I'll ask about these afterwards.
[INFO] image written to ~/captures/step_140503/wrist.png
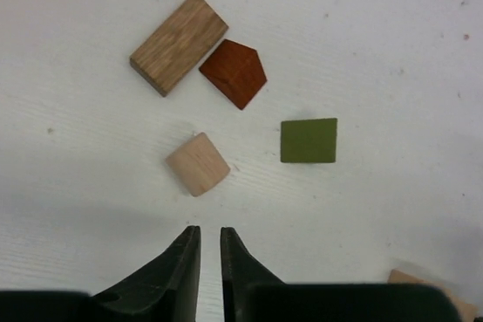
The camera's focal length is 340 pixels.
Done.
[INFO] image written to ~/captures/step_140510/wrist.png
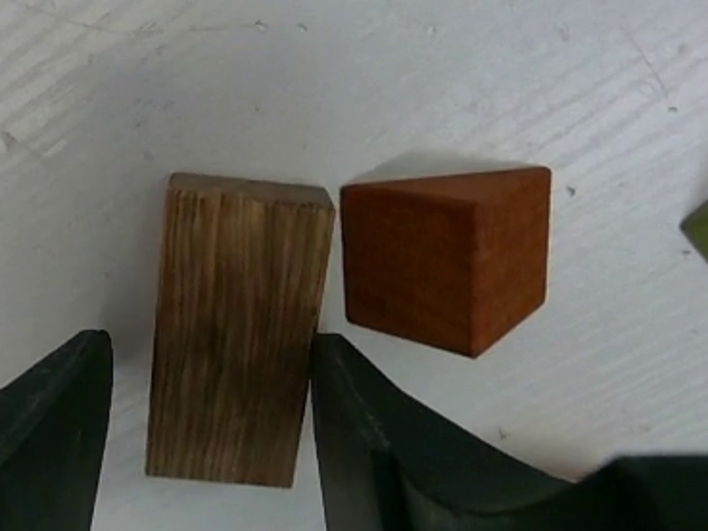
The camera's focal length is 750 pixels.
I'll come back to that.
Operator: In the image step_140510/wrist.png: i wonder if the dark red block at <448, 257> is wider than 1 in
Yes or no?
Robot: yes
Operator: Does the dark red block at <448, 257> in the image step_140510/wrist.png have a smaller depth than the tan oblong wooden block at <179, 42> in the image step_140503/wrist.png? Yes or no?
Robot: yes
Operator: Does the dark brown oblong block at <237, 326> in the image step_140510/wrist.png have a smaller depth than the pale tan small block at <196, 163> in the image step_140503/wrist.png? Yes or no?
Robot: yes
